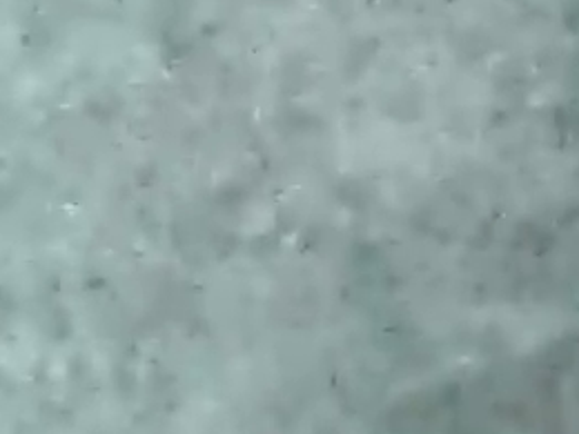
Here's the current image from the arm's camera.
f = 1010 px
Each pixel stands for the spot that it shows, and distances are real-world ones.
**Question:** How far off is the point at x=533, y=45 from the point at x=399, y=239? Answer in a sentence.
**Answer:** In the real scene, the point at x=399, y=239 and the point at x=533, y=45 are separated by 3.7 centimetres, point to point.

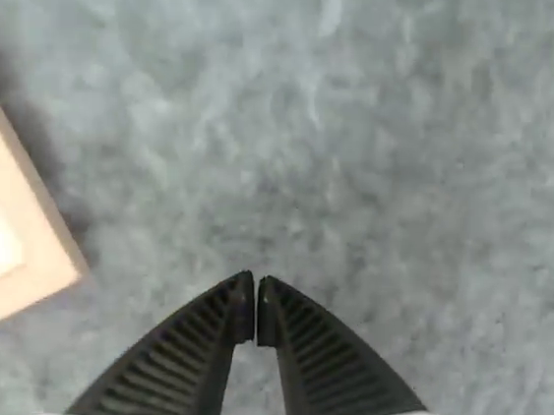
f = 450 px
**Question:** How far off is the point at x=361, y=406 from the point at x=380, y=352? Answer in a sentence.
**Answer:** In the real scene, the point at x=380, y=352 and the point at x=361, y=406 are separated by 6.4 centimetres, point to point.

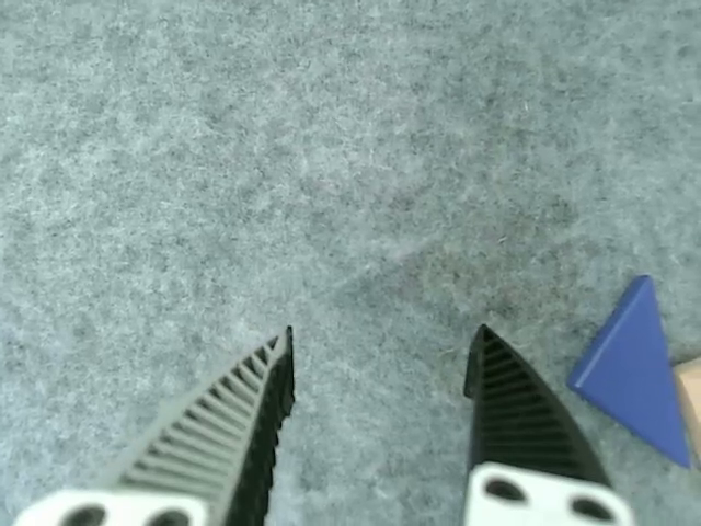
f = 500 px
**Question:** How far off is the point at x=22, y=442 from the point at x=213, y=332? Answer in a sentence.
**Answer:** In the real scene, the point at x=213, y=332 and the point at x=22, y=442 are separated by 6.9 centimetres, point to point.

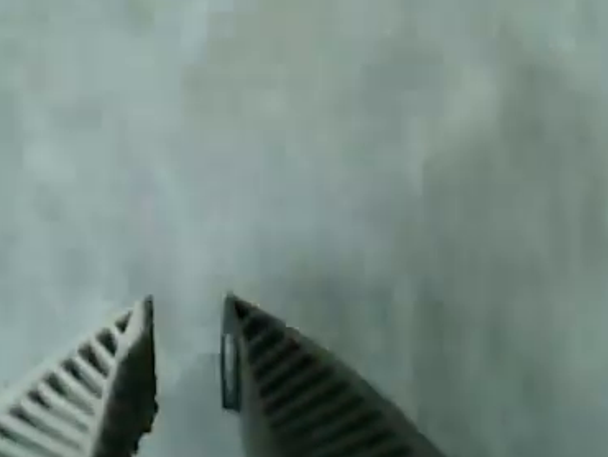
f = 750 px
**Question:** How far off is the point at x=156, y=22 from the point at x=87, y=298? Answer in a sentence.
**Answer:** In the real scene, the point at x=87, y=298 and the point at x=156, y=22 are separated by 6.3 centimetres, point to point.

